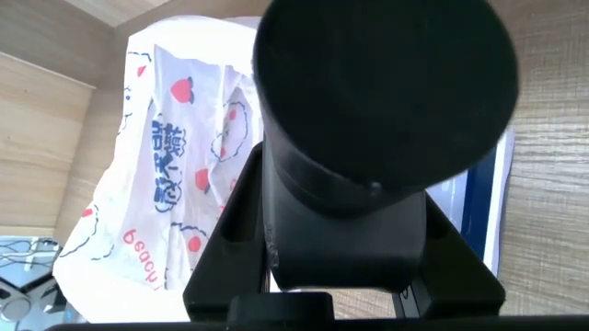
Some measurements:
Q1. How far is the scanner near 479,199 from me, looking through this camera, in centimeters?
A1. 14.4 centimeters.

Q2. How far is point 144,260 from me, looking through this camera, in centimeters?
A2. 33.1 centimeters.

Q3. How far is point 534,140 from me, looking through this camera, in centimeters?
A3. 18.6 centimeters.

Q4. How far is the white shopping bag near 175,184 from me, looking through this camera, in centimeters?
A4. 34.5 centimeters.

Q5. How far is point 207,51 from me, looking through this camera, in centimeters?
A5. 31.2 centimeters.

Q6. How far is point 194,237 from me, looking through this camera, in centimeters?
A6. 34.1 centimeters.

